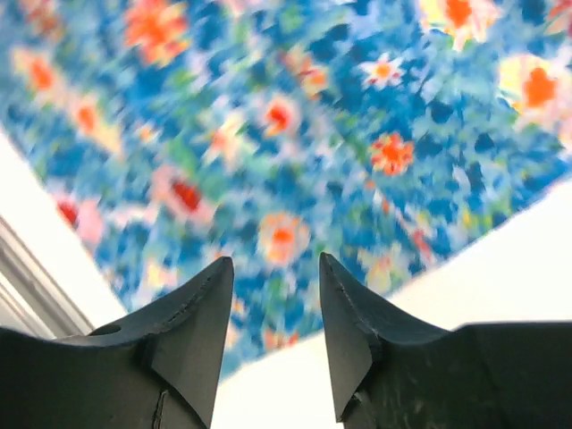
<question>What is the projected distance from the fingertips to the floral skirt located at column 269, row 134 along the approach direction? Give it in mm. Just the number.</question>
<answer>93</answer>
